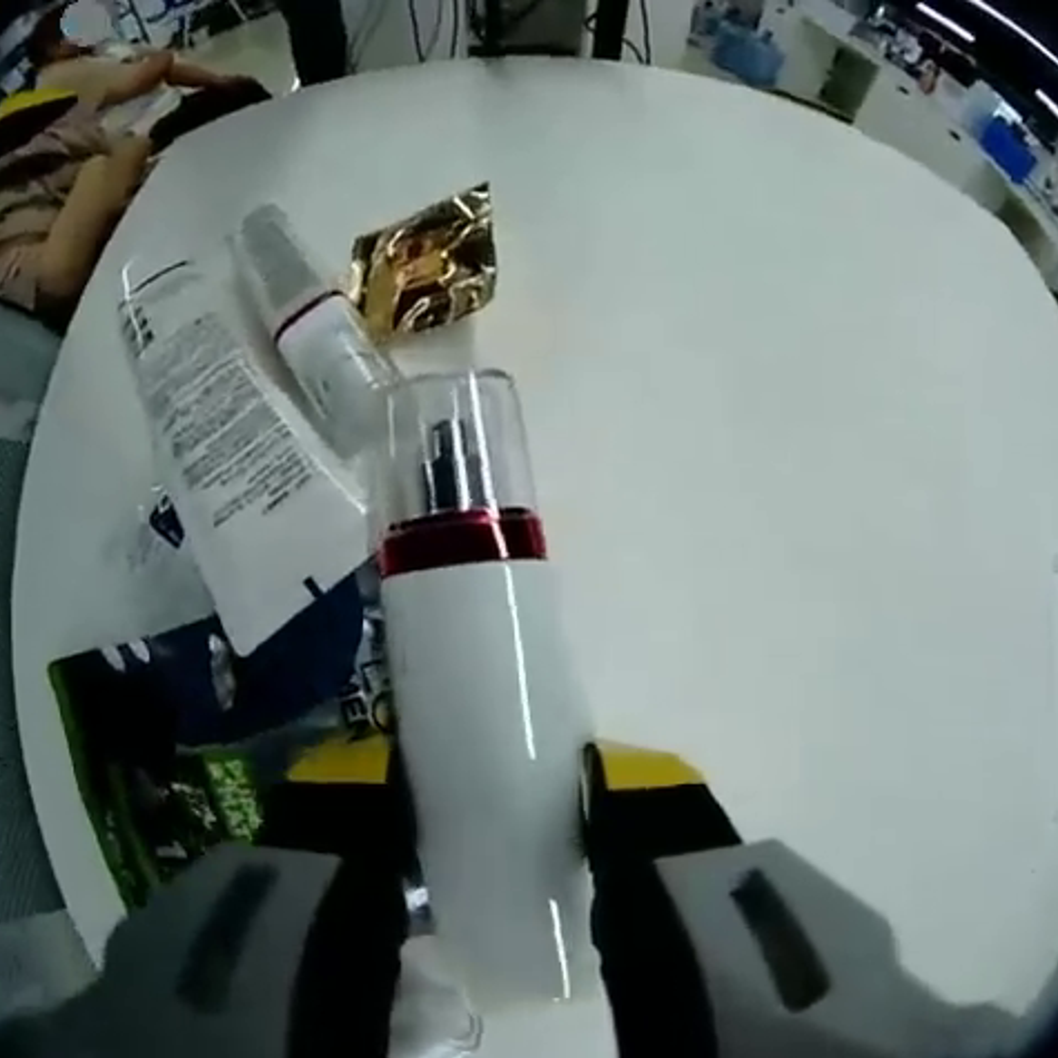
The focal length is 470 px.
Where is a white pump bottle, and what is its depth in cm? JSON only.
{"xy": [473, 669], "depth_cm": 8.8}
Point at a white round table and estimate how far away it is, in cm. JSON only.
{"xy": [796, 446], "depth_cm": 14.2}
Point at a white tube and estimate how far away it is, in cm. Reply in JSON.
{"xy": [217, 435], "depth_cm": 12.1}
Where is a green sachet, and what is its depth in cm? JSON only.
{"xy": [150, 769], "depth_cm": 11.0}
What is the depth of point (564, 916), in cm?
7.5
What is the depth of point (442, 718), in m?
0.09
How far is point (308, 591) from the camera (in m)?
0.12
